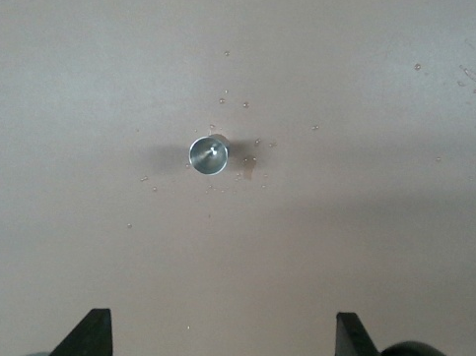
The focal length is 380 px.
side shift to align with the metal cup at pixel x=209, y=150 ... Left 4.0 centimetres
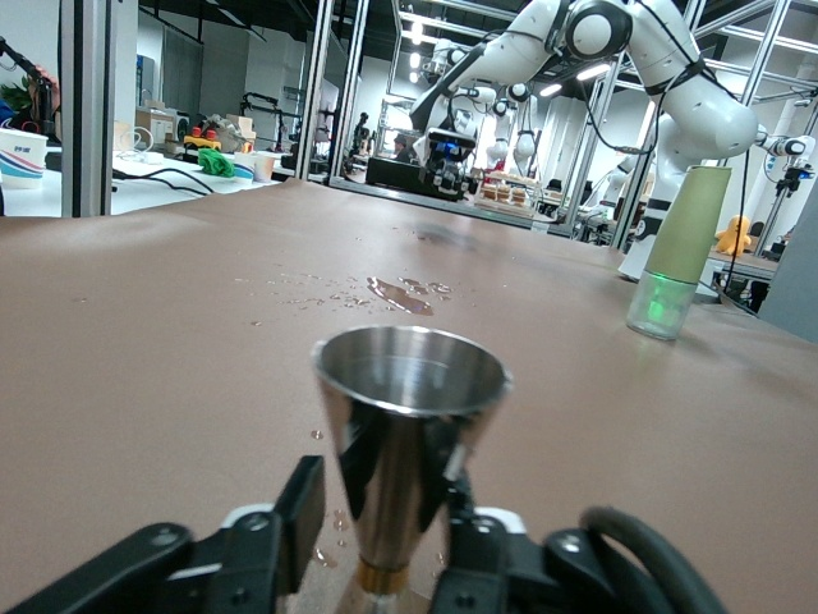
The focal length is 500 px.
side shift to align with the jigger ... Right 1.1 centimetres
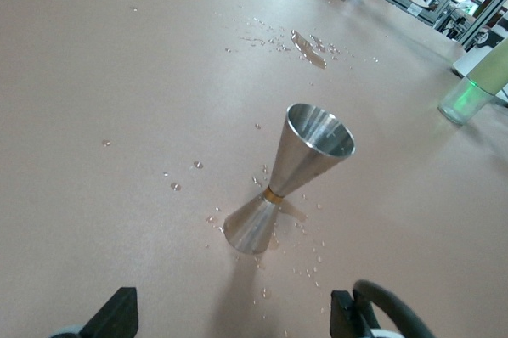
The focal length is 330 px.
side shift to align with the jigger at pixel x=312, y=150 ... Right 4.3 centimetres
